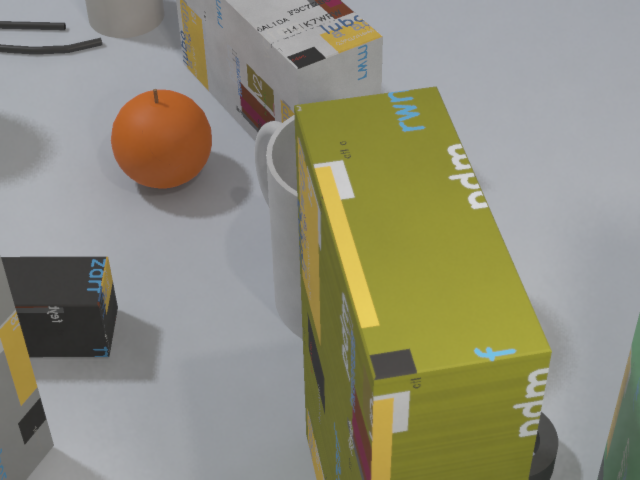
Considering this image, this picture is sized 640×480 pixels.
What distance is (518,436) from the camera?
44.0 centimetres

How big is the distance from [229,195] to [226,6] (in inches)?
4.91

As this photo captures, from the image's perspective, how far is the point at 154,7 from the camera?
0.938m

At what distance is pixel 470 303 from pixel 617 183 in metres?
0.420

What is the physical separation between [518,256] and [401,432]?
358mm

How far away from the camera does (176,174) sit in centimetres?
78.5

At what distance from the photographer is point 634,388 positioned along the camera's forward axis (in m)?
0.525

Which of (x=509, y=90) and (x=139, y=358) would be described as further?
(x=509, y=90)

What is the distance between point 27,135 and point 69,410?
0.253 metres

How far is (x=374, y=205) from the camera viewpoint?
0.461 metres

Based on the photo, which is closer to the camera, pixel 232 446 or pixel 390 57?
pixel 232 446

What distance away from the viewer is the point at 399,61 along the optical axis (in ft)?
2.997

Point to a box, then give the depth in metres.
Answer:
(278, 55), 0.756 metres

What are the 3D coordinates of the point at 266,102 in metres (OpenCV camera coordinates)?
(-0.035, -0.091, 0.802)

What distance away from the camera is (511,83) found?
892mm

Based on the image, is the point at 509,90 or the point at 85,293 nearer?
the point at 85,293

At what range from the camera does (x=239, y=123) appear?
2.823ft

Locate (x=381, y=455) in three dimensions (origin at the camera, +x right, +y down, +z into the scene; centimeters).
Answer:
(2.2, 7.7, 43.2)
